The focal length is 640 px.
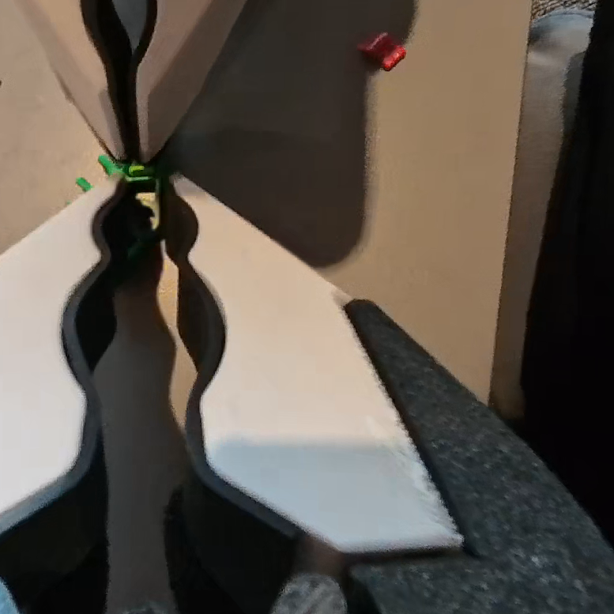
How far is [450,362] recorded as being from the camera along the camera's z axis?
0.507 ft

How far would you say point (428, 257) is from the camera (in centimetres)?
15.6

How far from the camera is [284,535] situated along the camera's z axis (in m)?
0.069

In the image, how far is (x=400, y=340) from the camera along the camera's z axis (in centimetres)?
9.5

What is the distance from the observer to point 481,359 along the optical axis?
15.5 centimetres
